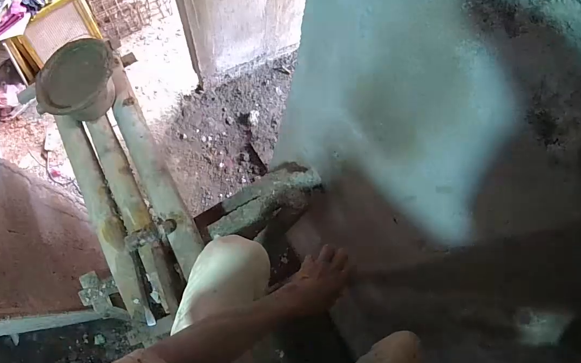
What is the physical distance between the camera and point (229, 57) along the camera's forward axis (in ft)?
7.26

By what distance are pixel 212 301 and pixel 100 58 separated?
2.340 ft

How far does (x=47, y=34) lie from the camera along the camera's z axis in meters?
2.00

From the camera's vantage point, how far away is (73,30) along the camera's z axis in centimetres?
217.0

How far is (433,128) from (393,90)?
0.09m

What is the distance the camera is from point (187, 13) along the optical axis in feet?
5.28

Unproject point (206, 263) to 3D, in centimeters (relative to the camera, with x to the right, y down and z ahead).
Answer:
(-13.1, 13.0, 50.2)

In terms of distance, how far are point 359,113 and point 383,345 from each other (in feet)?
1.44

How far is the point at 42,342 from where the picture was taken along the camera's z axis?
1.70 m

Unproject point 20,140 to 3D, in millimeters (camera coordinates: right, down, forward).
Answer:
(-2204, -414, 2089)

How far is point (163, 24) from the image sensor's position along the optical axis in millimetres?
2640

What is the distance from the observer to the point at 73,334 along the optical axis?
5.805ft

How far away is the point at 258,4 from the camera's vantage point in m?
1.89

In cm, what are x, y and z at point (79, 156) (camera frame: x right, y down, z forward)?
(-61.4, -8.8, 83.8)

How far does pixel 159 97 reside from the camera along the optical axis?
7.923ft

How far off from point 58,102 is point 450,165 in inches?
35.93
